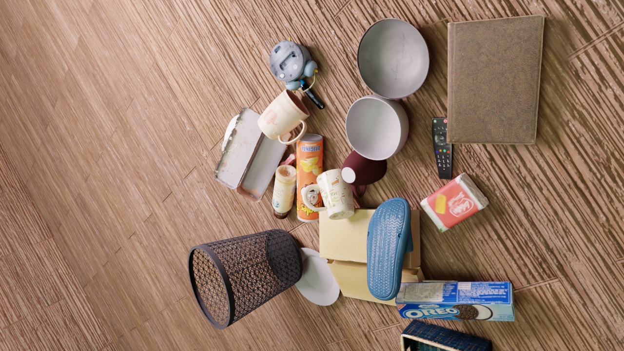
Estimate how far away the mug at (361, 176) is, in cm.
97.7
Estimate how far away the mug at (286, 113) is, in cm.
104.0
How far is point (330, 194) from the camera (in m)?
0.970
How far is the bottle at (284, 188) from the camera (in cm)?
116.2
